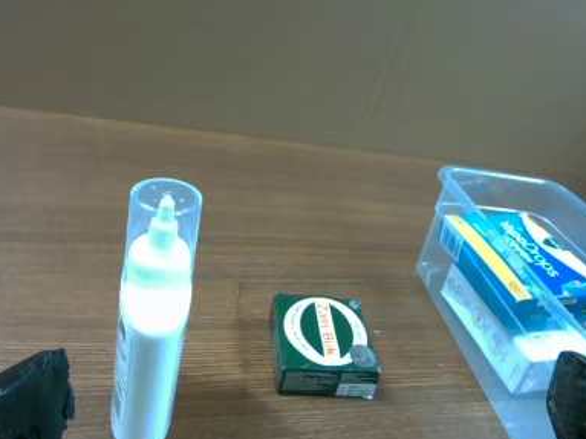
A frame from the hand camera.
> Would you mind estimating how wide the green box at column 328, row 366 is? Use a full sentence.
A grasp on the green box at column 328, row 366 requires a jaw opening of about 6.3 cm.
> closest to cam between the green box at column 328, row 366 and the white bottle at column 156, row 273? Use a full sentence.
Comparing the green box at column 328, row 366 and the white bottle at column 156, row 273, the smaller distance from the camera belongs to the white bottle.
